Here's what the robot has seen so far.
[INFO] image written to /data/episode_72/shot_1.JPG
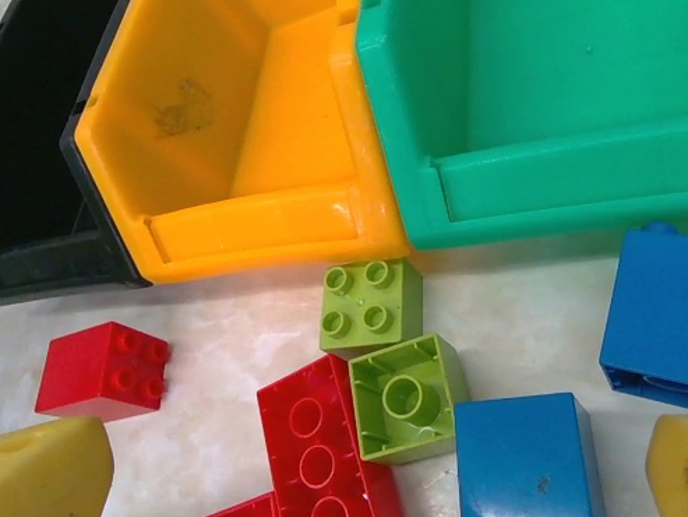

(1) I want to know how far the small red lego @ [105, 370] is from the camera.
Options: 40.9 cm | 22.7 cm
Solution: 22.7 cm
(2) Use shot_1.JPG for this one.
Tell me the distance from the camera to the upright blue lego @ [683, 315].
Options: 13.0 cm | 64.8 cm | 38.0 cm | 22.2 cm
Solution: 13.0 cm
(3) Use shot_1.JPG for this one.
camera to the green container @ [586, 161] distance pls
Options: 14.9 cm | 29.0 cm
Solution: 14.9 cm
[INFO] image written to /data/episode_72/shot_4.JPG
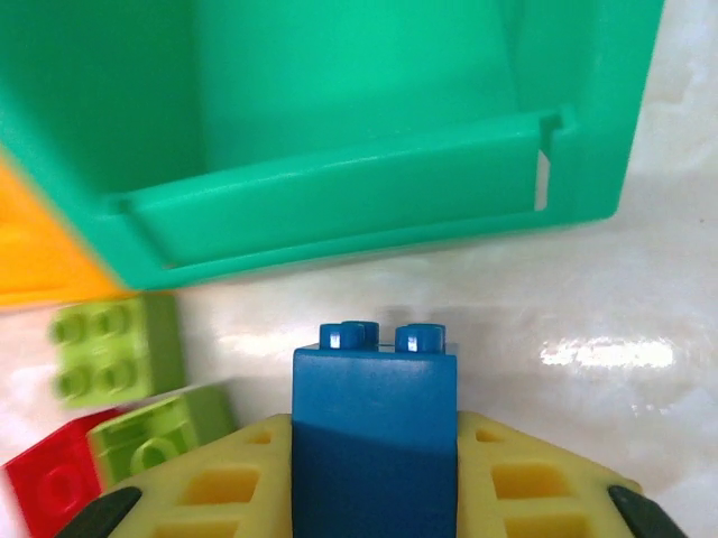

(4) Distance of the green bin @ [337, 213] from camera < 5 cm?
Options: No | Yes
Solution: No
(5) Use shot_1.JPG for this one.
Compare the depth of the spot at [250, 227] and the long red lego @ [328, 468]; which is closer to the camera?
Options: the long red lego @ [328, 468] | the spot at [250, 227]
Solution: the long red lego @ [328, 468]
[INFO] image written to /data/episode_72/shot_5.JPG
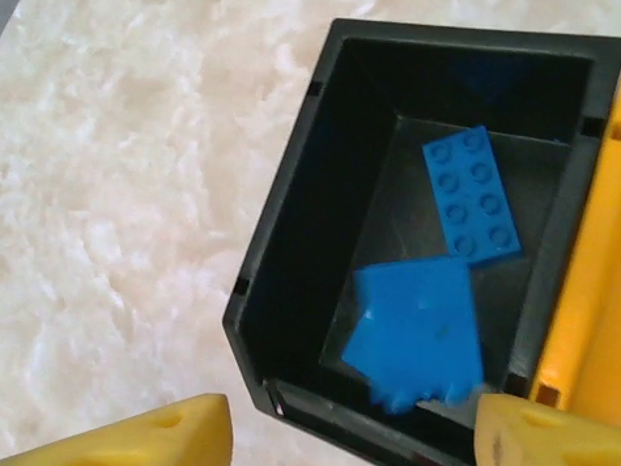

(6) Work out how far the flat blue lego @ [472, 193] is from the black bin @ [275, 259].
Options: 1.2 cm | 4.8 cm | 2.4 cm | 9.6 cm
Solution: 9.6 cm
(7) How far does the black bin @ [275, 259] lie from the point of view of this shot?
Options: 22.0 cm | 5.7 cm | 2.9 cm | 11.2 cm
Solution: 22.0 cm
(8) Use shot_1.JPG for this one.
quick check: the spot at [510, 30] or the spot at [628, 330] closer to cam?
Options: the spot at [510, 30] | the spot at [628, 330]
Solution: the spot at [628, 330]
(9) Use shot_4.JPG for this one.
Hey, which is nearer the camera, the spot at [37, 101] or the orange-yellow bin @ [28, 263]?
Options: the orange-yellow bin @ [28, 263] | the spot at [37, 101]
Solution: the spot at [37, 101]
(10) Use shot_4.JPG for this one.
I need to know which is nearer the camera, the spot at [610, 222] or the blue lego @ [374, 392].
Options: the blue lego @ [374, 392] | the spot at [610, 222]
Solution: the blue lego @ [374, 392]
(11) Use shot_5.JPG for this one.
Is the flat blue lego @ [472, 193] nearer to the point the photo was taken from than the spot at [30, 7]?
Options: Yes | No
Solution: Yes
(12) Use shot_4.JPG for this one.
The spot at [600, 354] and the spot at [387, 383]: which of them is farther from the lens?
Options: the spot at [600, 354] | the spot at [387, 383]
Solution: the spot at [600, 354]
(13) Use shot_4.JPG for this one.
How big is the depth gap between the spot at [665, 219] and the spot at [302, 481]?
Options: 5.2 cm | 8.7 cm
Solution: 5.2 cm
